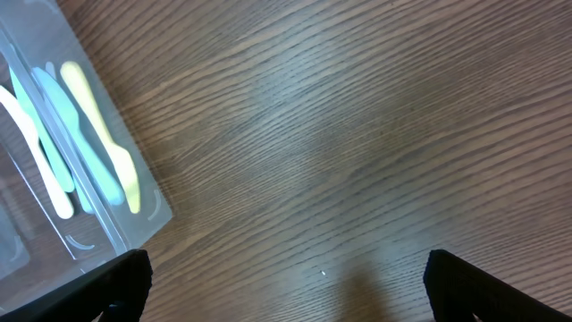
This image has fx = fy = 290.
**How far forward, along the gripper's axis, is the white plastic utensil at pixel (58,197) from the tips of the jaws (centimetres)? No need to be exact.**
22

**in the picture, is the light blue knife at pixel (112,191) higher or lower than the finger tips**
higher

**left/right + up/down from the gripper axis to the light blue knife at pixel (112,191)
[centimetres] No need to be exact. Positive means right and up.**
[-20, -10]

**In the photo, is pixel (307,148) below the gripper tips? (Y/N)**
N

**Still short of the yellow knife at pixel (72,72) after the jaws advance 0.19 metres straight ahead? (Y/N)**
Y

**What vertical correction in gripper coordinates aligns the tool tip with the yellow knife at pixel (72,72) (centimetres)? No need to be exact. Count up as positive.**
3

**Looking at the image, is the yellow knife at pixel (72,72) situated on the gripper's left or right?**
left

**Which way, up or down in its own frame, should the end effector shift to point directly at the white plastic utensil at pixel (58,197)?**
down

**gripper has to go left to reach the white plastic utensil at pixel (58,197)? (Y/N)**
Y

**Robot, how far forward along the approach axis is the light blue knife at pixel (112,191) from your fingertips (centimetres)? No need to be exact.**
21

